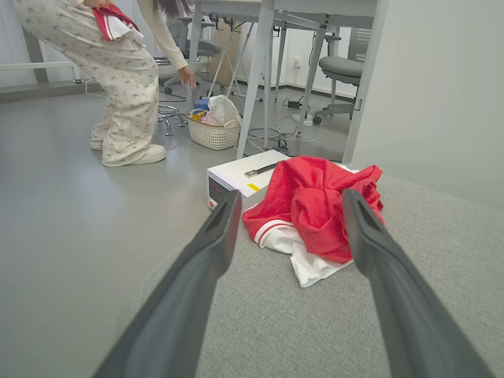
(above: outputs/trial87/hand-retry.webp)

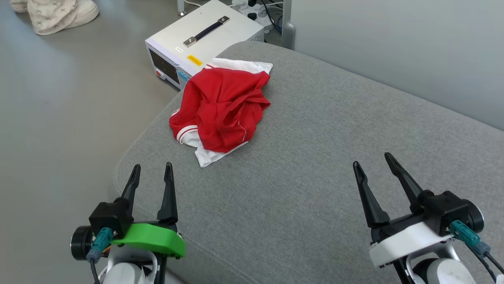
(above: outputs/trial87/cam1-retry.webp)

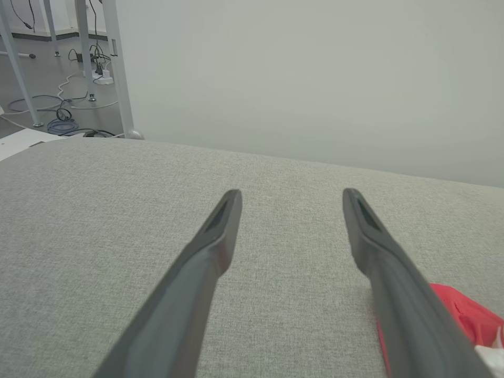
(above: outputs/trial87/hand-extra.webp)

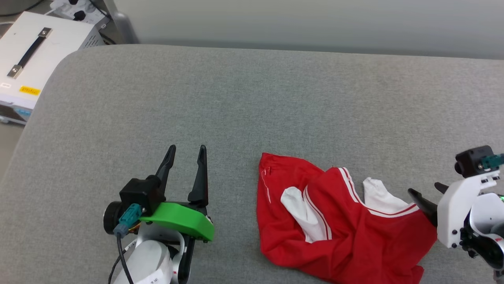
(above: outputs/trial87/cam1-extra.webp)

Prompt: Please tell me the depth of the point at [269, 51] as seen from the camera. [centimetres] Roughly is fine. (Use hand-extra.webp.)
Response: Around 52 cm.

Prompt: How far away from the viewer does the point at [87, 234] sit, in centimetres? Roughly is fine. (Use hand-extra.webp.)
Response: About 25 cm.

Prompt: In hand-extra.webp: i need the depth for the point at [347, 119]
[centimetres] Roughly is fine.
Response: Estimated at 59 cm.

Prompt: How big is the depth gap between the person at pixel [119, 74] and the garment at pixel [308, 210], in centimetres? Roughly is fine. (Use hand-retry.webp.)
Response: 74 cm behind.

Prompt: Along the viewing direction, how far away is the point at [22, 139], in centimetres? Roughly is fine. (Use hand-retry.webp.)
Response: Somewhere near 154 cm.

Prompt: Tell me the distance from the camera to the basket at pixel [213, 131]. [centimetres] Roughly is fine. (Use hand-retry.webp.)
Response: That's 142 cm.

